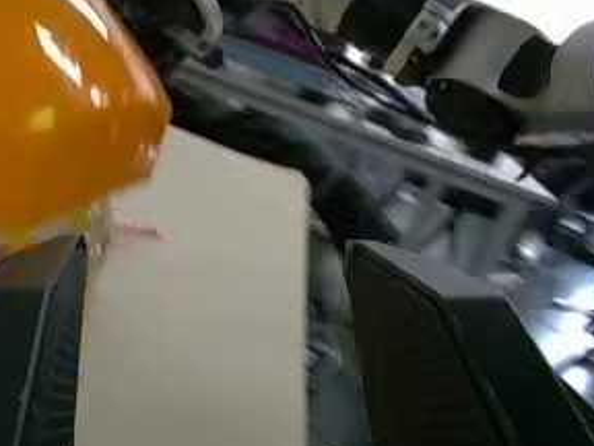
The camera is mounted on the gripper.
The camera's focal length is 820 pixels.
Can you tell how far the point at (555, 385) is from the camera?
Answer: 2.8 in, roughly.
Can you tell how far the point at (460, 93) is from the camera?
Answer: 18.9 in, roughly.
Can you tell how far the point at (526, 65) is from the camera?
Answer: 18.6 in, roughly.
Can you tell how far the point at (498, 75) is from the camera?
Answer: 18.5 in, roughly.
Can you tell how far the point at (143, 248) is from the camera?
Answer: 21.4 in, roughly.
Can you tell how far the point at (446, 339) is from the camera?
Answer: 3.0 in, roughly.
